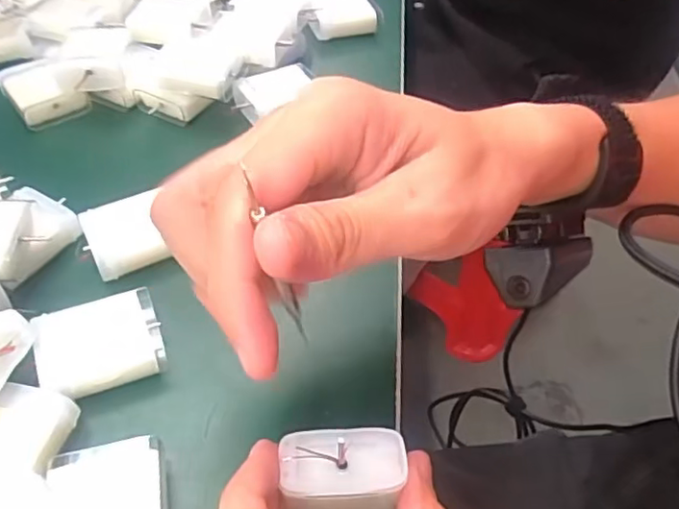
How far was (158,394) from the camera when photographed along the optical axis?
0.869ft

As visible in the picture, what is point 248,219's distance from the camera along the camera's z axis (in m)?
0.157

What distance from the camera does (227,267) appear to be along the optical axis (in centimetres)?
15.6

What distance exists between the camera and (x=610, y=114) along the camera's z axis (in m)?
0.266

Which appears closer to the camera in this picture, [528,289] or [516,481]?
[528,289]

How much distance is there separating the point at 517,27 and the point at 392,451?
2.099 ft

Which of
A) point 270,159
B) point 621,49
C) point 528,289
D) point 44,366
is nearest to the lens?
point 270,159

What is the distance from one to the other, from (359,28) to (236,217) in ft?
1.163

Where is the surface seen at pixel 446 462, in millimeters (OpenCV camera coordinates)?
(81, 156, 457)

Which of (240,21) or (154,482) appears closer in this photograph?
(154,482)

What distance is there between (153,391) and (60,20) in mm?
303

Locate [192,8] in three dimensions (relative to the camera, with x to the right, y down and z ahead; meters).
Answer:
(-0.104, -0.175, 0.432)

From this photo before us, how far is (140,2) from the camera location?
43.3 cm

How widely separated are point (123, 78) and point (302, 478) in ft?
0.991

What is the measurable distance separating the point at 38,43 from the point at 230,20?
137 millimetres

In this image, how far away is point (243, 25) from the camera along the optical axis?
1.378 ft

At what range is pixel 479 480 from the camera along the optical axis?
43.7 centimetres

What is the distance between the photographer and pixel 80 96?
39.9 cm

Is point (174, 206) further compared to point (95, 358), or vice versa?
point (95, 358)

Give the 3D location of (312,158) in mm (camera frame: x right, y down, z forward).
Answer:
(-8, -27, 171)

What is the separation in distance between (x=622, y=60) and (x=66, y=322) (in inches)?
29.23

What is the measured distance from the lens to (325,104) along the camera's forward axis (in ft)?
0.587

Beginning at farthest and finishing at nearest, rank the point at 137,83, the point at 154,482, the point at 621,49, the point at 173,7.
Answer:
the point at 621,49, the point at 173,7, the point at 137,83, the point at 154,482
